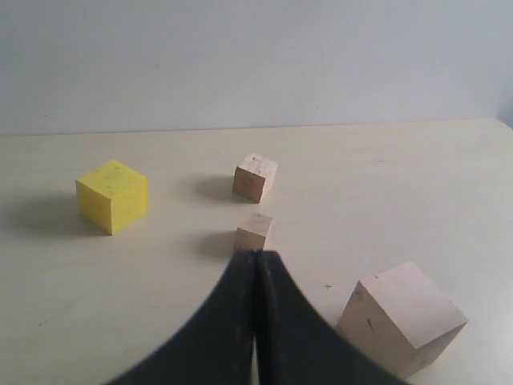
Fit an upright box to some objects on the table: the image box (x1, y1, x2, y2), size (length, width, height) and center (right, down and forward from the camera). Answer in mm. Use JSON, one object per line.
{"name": "yellow block", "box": [76, 160, 147, 234], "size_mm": [63, 59, 60], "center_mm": [-183, 8, 509]}

